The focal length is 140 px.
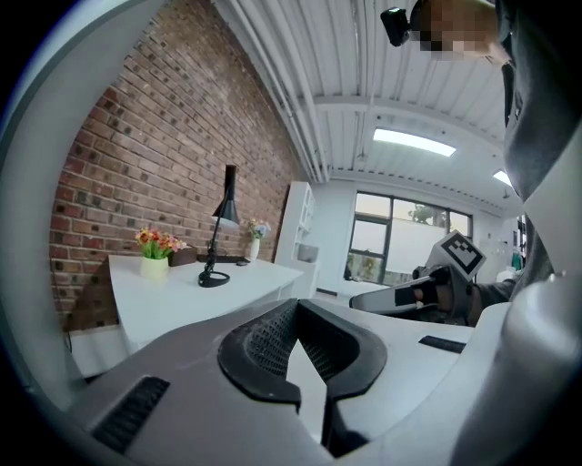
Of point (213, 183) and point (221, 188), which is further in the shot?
point (221, 188)

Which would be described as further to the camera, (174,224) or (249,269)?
(249,269)

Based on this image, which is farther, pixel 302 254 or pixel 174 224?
pixel 302 254

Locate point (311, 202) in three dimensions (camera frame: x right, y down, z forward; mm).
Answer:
(301, -531, 2384)

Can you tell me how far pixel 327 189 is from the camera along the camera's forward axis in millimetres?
3142

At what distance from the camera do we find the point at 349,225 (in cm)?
292.4

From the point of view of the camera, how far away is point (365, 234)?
3004 mm

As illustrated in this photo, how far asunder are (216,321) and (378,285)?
3.39 m

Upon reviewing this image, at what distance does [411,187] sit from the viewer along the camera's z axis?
2.52 metres

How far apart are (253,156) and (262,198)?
477 mm

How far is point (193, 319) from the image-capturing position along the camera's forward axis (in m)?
0.28

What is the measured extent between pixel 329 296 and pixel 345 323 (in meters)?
2.96

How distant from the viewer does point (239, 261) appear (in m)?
1.01

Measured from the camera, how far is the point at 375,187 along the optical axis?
9.695ft

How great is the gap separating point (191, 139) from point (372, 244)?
346.1cm

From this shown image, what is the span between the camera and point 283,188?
1.96 meters

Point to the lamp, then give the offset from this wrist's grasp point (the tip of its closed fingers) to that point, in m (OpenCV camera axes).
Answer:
[226,211], offset (-0.308, -0.147, 0.462)

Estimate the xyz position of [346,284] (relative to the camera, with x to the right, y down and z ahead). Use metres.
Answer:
(1.130, 1.119, 2.754)
